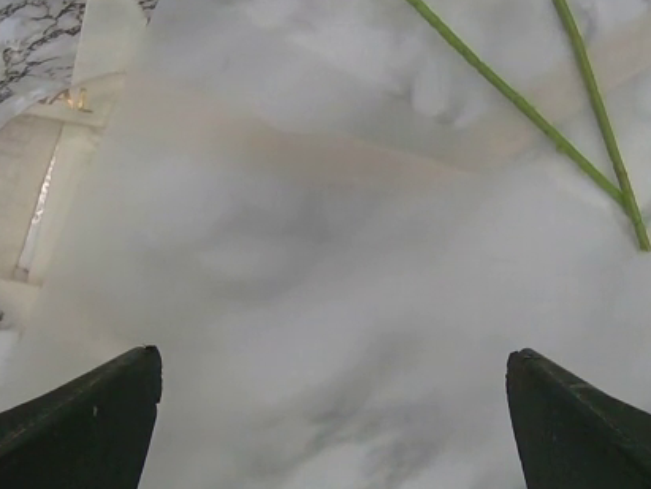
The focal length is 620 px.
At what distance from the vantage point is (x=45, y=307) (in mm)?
279

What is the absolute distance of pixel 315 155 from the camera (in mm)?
294

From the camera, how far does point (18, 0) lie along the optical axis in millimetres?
264

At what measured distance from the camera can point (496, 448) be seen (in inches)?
13.11

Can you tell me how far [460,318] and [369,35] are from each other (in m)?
0.146

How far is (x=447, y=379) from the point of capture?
1.055 ft

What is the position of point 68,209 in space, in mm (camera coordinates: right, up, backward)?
(-111, 15, -275)

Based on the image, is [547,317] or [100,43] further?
[547,317]

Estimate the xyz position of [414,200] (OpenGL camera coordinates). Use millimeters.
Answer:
(44, 22, -306)

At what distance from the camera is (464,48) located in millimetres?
298

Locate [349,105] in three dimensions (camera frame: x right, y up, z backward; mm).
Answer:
(11, 65, -294)

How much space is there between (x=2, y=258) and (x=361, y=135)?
16.8cm

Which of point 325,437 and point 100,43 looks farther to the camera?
point 325,437

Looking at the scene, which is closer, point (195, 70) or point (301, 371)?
point (195, 70)

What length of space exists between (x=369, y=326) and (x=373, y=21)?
0.145 meters

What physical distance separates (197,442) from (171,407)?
0.022 meters

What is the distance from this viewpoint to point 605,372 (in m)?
0.340

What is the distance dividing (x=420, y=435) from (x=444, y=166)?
14.1 cm

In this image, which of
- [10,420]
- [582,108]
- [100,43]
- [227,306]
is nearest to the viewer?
[10,420]

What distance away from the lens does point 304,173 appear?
0.964 ft

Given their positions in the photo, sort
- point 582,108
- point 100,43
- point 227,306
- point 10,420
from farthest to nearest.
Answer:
point 582,108
point 227,306
point 100,43
point 10,420

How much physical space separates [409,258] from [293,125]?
0.281ft

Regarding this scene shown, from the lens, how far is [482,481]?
0.334m
